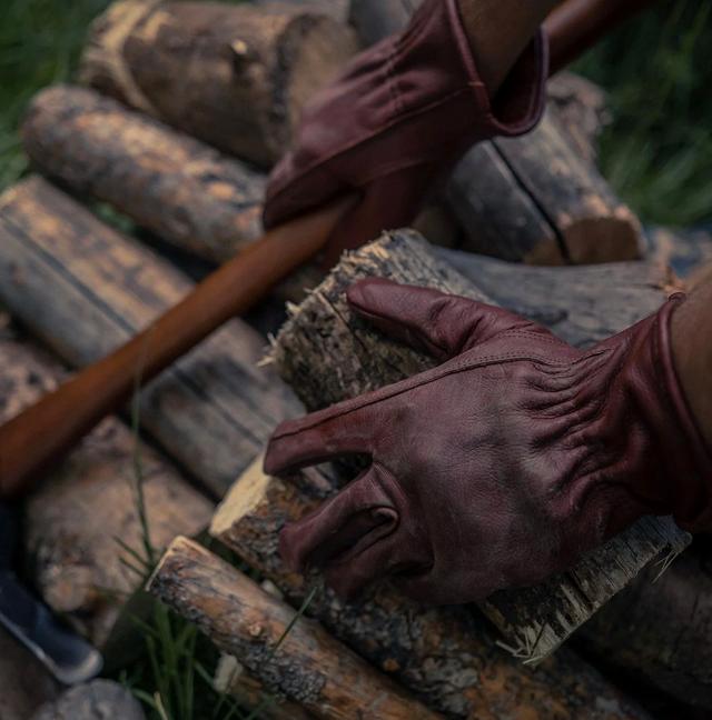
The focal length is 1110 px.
the split log at [379, 360] range from camera - 22.1 inches
the log with rough bark at [159, 176]/the spot at pixel [368, 329] closer to camera - The spot at pixel [368, 329]
distance camera to the spot at pixel [569, 216] - 29.5 inches
the spot at pixel [332, 582] depth value - 22.0 inches
